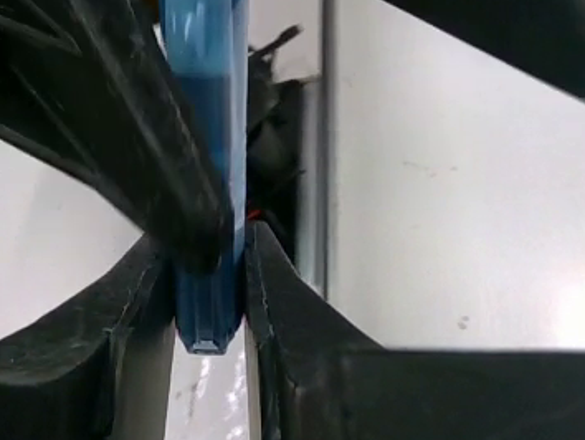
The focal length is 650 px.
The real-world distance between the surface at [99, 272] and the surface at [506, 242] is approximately 0.340 metres.
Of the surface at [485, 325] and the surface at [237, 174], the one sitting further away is the surface at [485, 325].
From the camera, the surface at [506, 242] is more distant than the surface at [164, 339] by 0.355 metres.
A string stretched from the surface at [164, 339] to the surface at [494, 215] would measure 0.397 metres.
